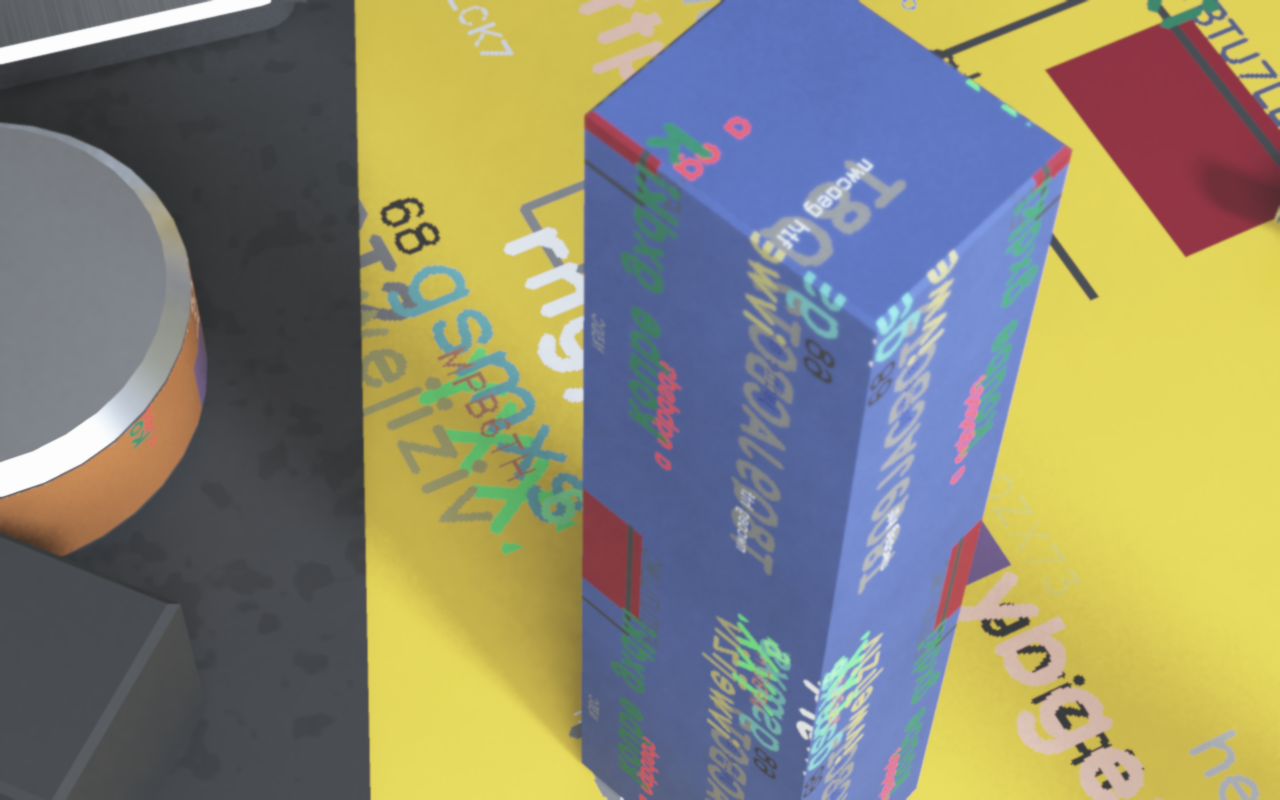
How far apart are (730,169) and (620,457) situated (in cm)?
7.5

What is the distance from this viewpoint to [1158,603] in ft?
1.717

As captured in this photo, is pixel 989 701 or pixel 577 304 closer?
pixel 989 701

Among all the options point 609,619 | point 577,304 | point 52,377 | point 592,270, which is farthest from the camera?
point 577,304

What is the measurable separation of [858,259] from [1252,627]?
0.707 feet

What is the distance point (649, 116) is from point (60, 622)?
6.80 inches

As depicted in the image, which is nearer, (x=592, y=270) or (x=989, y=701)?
(x=592, y=270)

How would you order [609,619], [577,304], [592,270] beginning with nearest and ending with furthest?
[592,270]
[609,619]
[577,304]

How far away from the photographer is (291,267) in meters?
0.558

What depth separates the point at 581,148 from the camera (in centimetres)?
57.8

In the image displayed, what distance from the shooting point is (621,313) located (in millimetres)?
373

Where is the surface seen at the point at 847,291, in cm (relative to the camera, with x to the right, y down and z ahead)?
(2.4, -1.3, 33.1)

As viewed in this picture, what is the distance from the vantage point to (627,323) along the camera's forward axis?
37.4 centimetres

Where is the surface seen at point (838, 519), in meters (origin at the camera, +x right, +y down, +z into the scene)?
(0.026, 0.016, 0.367)

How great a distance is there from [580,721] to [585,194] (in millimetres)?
172

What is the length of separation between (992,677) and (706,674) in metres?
0.098

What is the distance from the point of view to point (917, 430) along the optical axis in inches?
14.39

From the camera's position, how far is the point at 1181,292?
56.2cm

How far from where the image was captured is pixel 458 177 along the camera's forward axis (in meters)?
0.574

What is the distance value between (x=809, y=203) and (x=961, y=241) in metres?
0.019

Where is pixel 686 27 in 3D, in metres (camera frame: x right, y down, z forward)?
(0.010, -0.079, 0.596)

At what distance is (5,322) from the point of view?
50.8 cm

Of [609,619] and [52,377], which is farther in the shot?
[52,377]
